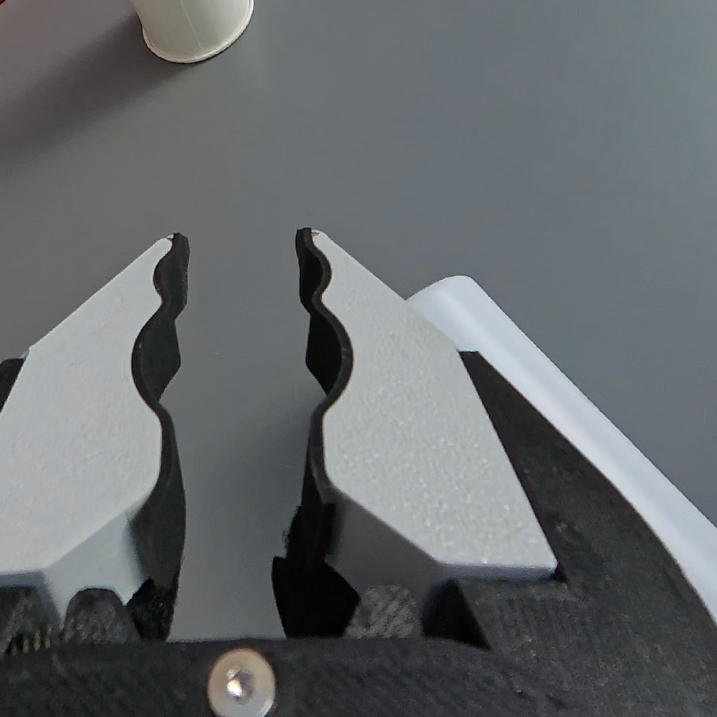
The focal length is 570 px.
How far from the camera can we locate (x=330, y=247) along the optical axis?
4.86 inches

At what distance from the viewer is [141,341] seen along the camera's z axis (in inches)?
3.65

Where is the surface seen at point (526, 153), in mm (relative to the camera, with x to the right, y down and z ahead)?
(93, -121, 341)

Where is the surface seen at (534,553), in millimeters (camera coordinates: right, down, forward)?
(19, 21, 73)

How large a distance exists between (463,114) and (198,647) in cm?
35.3

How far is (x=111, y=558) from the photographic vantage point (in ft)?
0.218

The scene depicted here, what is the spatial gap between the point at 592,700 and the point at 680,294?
294 millimetres

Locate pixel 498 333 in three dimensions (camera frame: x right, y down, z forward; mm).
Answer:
(55, -13, 254)

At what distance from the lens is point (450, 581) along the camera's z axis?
6.9 centimetres

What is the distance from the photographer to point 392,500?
7.5cm

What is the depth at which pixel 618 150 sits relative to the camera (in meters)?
0.336

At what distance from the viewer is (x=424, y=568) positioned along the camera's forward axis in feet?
0.229

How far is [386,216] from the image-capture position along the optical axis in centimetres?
33.9

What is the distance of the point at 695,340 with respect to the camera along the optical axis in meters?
0.310
